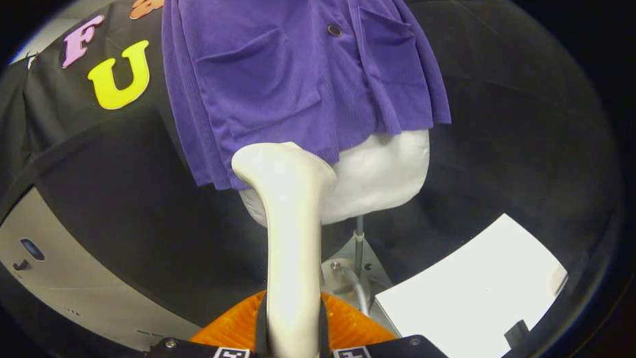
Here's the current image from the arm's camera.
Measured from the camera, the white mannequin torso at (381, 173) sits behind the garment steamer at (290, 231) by 20.6 centimetres.
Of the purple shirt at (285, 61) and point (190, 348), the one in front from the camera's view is point (190, 348).
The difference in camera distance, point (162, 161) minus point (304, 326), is 23.8 centimetres.
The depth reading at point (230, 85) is 24.8 centimetres.
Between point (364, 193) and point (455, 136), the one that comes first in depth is point (364, 193).
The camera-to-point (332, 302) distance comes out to 11.0 centimetres.
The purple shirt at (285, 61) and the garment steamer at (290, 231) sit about 24.7 centimetres from each other.
